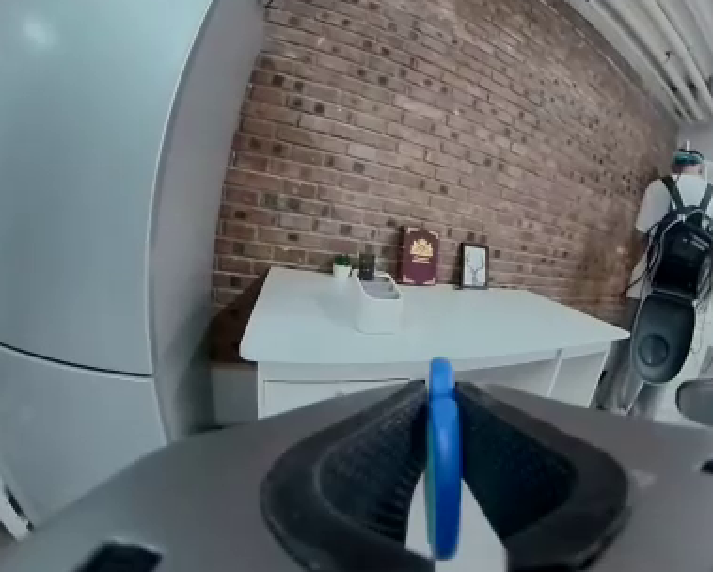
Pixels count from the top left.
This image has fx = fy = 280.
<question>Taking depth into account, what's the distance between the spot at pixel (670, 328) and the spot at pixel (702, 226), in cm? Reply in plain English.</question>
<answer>The segment joining the spot at pixel (670, 328) and the spot at pixel (702, 226) has a length of 57.9 centimeters.</answer>
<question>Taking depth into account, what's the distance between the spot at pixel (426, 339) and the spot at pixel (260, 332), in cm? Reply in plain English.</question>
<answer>The segment joining the spot at pixel (426, 339) and the spot at pixel (260, 332) has a length of 35.2 centimeters.</answer>
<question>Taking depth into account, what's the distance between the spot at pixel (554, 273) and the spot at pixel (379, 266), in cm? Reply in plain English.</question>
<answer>The segment joining the spot at pixel (554, 273) and the spot at pixel (379, 266) has a length of 108.0 centimeters.</answer>
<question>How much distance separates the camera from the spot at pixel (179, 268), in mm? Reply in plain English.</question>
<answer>In this image, the depth of the spot at pixel (179, 268) is roughly 602 millimeters.</answer>
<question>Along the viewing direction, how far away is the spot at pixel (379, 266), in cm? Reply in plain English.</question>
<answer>From where the picture was taken, the spot at pixel (379, 266) is about 115.0 centimeters away.</answer>
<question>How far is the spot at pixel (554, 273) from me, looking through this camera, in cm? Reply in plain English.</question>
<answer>From the viewpoint of this photo, the spot at pixel (554, 273) is 139.6 centimeters away.</answer>
